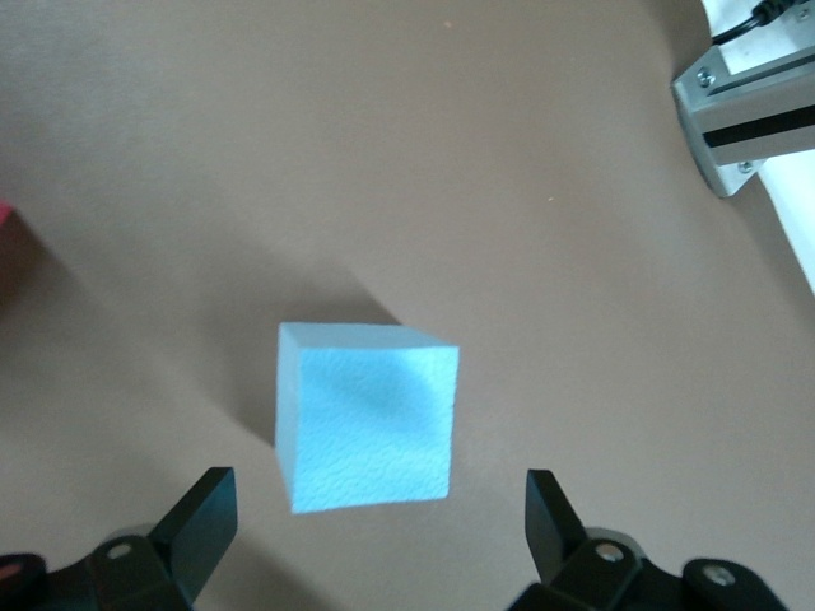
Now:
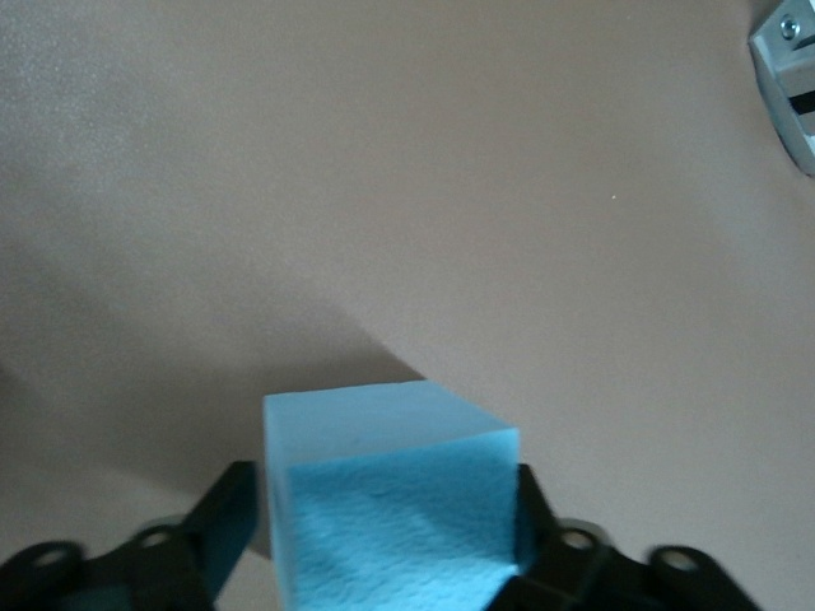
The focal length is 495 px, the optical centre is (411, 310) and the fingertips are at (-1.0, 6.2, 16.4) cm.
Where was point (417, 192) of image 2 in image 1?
[393, 179]
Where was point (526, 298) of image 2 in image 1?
[476, 272]
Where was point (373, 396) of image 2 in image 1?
[361, 328]
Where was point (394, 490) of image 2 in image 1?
[368, 377]
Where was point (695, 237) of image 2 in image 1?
[618, 238]
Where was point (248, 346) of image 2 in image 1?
[267, 283]
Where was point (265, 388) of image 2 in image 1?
[278, 317]
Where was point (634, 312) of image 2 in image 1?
[562, 293]
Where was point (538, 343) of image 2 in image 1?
[483, 308]
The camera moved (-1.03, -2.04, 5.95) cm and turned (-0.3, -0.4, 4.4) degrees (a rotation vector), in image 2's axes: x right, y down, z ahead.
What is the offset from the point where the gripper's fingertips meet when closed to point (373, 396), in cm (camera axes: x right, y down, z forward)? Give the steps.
Same point in image 1: (361, 328)
Lens distortion: small
Without the rotation = (361, 328) rotated by (0.3, 0.4, -4.4) degrees = (366, 329)
Disparity in y = 329 - 396 = -67 px
Pixels from centre = 329 - 310 = 19 px
Depth = (focal length * move down - pixels from centre * move ahead) / disparity = (495 * (-2.04) - 19 * 5.95) / (-67) = (-1009.8 - 113.05) / (-67) = -1122.85 / (-67) = 16.8 cm
Right of the camera = (x - centre x) * depth / focal length = (373 - 411) * 16.8 / 495 = -1.3 cm
Down from the camera = (y - centre y) * depth / focal length = (396 - 310) * 16.8 / 495 = 2.9 cm
Offset = (right, down, depth) - fingertips = (-1.3, 2.9, 16.8) - (-1.0, 6.2, 16.4) = (-0.3, -3.3, 0.4) cm
Between the fingers? no
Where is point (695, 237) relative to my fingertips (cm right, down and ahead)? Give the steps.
Same point in image 1: (618, 238)
Lens distortion: small
Without the rotation = (618, 238) rotated by (0.3, 0.4, -4.4) degrees = (616, 219)
Disparity in x = 616 - 695 = -79 px
Pixels from centre = 616 - 411 = 205 px
Depth = (focal length * move right - pixels from centre * move ahead) / disparity = (495 * (-1.03) - 205 * 5.95) / (-79) = (-509.85 - 1219.75) / (-79) = -1729.6 / (-79) = 21.9 cm
Right of the camera ≈ 12.7 cm
Down from the camera ≈ -3.3 cm
Offset = (right, down, depth) - fingertips = (12.7, -3.3, 21.9) - (-1.0, 6.2, 16.4) = (13.7, -9.5, 5.5) cm
Between the fingers? no
